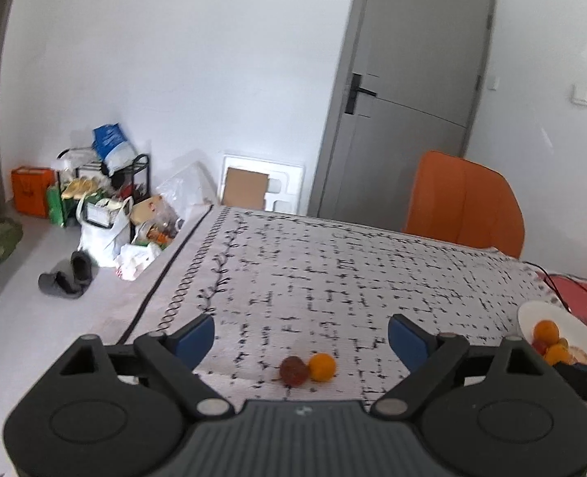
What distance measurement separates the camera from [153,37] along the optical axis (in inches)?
53.32

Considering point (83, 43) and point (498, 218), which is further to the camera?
point (83, 43)

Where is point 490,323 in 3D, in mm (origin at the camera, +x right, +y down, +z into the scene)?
(272, 117, 345)

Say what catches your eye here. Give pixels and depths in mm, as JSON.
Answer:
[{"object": "dark red fruit", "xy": [293, 370], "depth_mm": 230}, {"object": "small orange fruit", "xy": [321, 366], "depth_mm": 239}, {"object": "door", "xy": [408, 95], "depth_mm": 1515}, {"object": "chair", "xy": [466, 202], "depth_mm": 829}, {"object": "tablecloth", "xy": [347, 267], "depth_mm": 421}]

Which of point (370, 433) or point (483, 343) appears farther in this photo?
point (483, 343)

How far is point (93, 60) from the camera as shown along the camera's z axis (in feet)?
4.504

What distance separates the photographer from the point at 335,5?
1.296 meters

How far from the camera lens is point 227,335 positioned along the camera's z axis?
268mm

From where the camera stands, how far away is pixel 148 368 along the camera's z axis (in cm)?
7.7

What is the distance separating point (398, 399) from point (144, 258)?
145.7cm

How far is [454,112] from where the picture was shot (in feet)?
5.058

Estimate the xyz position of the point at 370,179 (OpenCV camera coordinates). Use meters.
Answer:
(0.453, -0.352, 1.744)

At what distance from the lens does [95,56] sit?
1.361 metres

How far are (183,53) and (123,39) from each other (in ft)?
1.463

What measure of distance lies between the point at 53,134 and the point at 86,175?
500 millimetres

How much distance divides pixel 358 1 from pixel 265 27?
0.532m

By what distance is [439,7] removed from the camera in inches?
49.01
